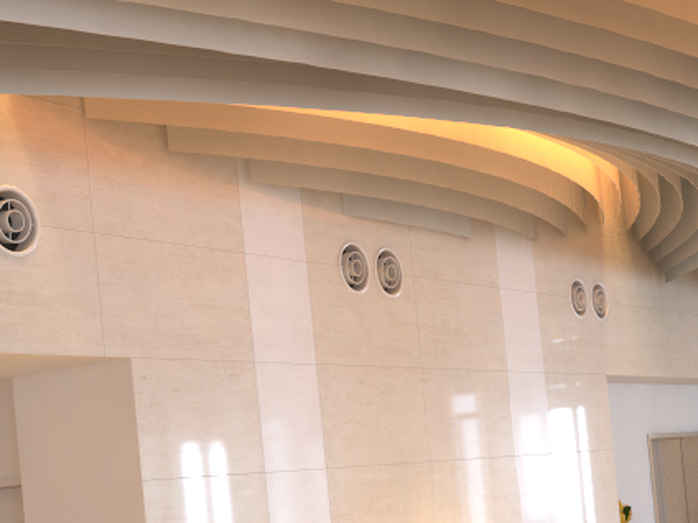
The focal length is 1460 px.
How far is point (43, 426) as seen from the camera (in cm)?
815

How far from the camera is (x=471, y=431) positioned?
34.5ft

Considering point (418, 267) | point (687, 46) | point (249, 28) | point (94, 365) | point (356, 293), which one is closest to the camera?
point (249, 28)

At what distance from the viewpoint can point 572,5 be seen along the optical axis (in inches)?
257

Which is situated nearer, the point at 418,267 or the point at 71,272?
the point at 71,272

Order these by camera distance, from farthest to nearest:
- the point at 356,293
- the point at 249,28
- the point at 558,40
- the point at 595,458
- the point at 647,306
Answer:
the point at 647,306, the point at 595,458, the point at 356,293, the point at 558,40, the point at 249,28

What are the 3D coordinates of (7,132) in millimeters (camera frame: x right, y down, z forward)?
(-1642, -607, 7413)

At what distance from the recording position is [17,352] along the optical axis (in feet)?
23.6

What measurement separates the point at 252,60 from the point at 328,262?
305cm

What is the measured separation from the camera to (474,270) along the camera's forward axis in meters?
10.9

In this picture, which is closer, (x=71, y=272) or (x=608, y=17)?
(x=608, y=17)

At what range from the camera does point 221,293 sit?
8.50m

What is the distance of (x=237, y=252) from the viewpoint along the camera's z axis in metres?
8.69

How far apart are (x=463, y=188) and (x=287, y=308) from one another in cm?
174

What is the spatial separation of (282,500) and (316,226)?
1.81m

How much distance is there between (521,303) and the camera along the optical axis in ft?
37.5

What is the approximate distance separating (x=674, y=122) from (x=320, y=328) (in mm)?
2626

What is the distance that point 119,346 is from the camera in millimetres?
7755

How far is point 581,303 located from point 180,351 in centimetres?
505

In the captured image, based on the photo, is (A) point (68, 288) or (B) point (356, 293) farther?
(B) point (356, 293)

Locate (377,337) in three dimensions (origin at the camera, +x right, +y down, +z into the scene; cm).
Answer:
(19, 51, 971)

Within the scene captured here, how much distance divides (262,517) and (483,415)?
107 inches

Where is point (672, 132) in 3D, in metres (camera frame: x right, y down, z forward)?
(1.72, -0.69, 7.81)
